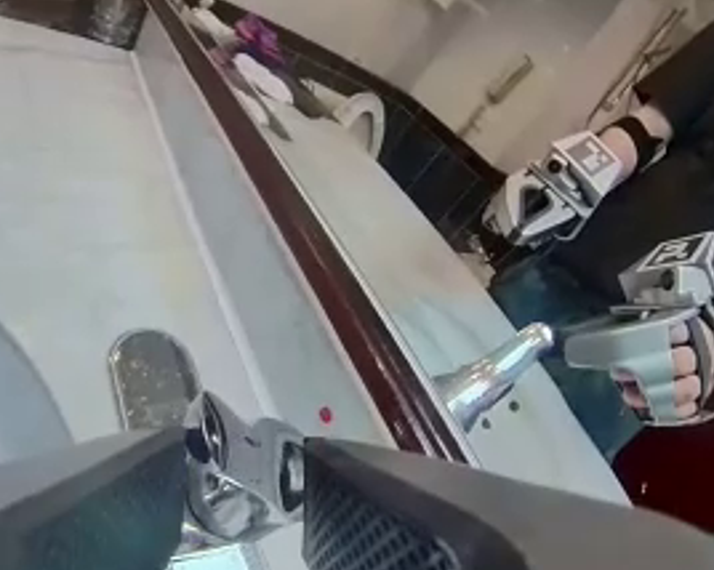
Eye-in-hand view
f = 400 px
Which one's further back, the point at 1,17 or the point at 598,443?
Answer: I'd go with the point at 598,443.
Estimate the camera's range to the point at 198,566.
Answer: Approximately 8.2 inches.
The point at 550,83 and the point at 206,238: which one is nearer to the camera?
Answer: The point at 206,238 is closer.
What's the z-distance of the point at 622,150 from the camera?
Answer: Its depth is about 24.3 inches.
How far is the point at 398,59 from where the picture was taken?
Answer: Close to 64.4 inches.
